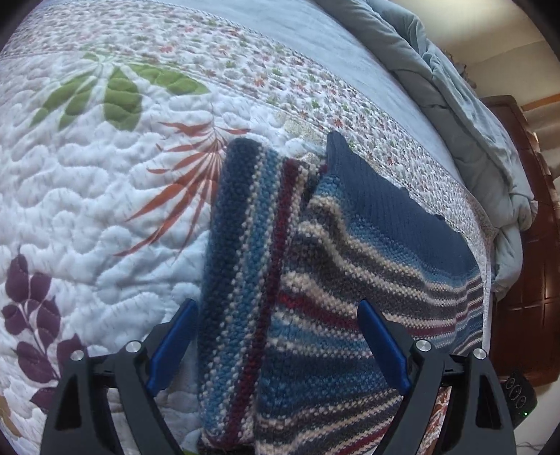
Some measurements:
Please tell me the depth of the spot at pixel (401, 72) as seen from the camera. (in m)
0.456
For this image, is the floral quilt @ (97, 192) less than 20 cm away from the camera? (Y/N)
Y
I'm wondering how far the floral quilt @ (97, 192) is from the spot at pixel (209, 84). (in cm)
12.4
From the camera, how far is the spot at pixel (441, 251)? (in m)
0.232
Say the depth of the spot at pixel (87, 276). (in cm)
7.8
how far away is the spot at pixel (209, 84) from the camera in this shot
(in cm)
15.2
